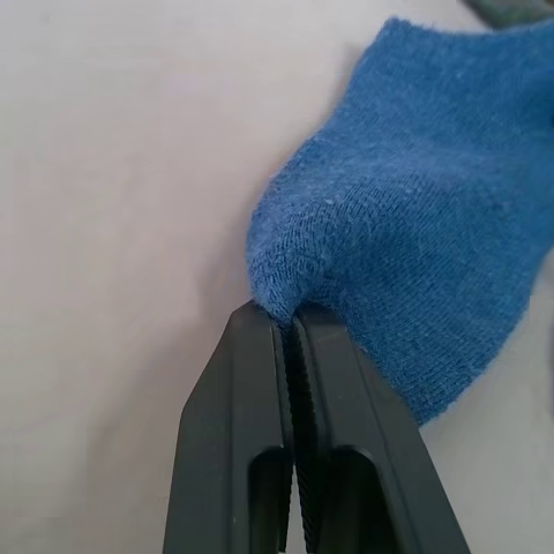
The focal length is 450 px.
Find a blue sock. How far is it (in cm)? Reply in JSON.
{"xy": [414, 218], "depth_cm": 10.7}
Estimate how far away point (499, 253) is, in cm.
11.8
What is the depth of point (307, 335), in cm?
7.9
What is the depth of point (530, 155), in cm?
14.9
